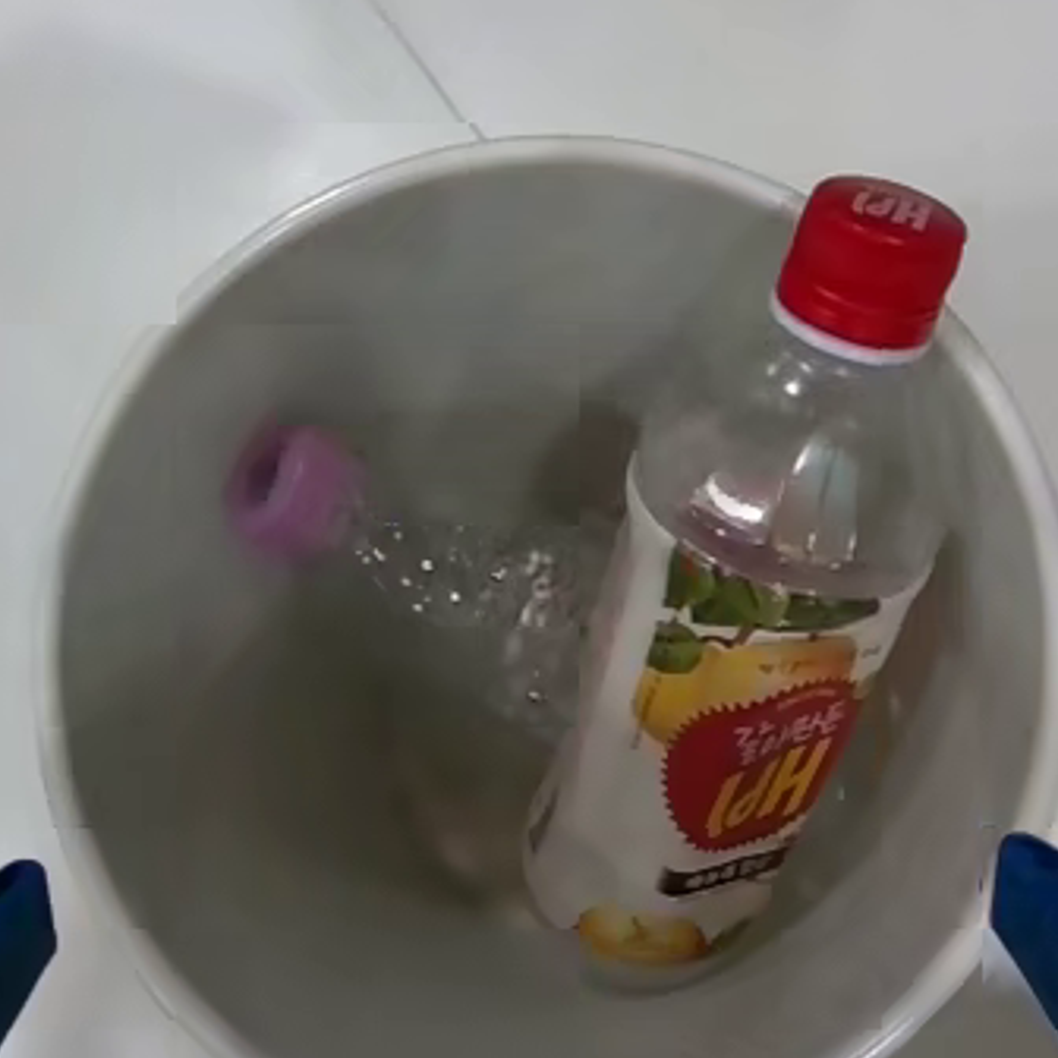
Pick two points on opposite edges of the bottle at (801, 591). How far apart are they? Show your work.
Actual size ≈ 6.1 cm
Opposite edges: (625, 532), (900, 624)
Size in pixels = √((900 − 625)² + (624 − 532)²) = 290 px
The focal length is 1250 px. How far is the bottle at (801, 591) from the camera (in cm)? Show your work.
Depth = focal length × actual size ÷ size in pixels = 1250 × 6.1 ÷ 290 = 26.3 cm
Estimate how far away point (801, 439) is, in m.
0.259
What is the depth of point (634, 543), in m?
0.268
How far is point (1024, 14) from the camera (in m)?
0.521
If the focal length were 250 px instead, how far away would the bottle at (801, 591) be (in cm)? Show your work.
Depth = focal length × actual size ÷ size in pixels = 250 × 6.1 ÷ 290 = 5.3 cm
